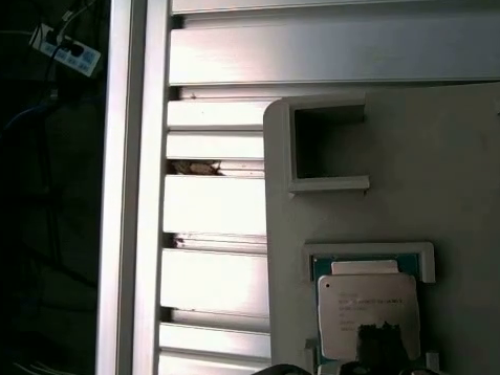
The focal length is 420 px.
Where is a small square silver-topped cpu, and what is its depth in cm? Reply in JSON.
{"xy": [353, 301], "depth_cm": 17.6}
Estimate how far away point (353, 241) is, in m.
0.191
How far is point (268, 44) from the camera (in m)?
0.217
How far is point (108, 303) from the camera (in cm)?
22.7
